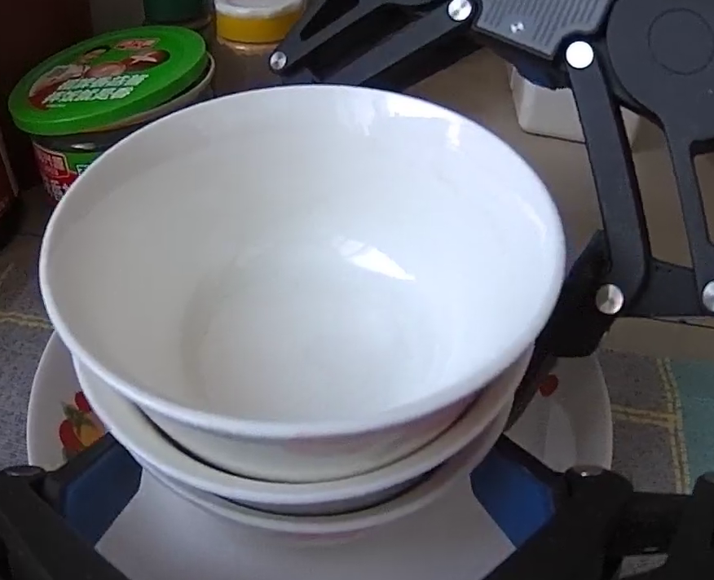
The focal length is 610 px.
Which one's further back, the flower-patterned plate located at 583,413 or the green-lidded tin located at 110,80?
the green-lidded tin

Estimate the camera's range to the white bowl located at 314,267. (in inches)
around 6.5 in

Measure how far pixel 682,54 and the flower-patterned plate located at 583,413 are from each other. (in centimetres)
around 11.3 cm

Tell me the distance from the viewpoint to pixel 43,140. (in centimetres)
around 24.6 cm

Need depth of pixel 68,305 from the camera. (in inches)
around 4.1 in

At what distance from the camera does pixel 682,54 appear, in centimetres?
around 12.7 cm

